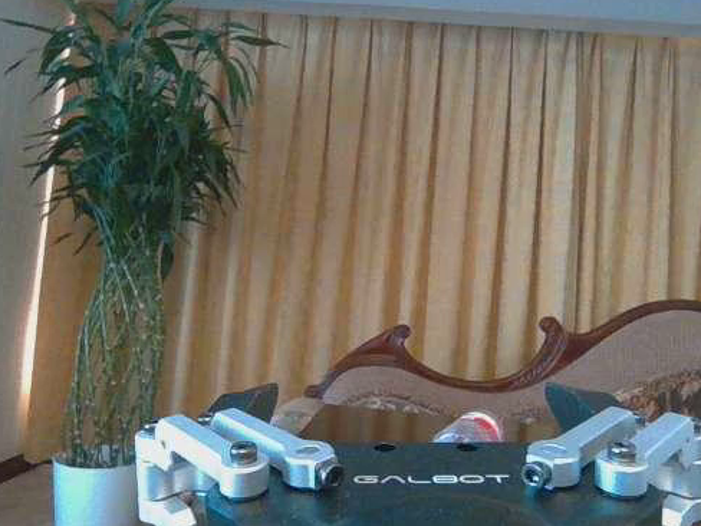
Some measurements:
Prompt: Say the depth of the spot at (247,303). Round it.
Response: 276 cm

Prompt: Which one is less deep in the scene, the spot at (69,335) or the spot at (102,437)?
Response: the spot at (102,437)

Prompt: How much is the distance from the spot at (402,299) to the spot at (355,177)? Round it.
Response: 63 cm

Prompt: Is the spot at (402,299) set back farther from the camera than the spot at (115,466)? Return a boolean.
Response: true

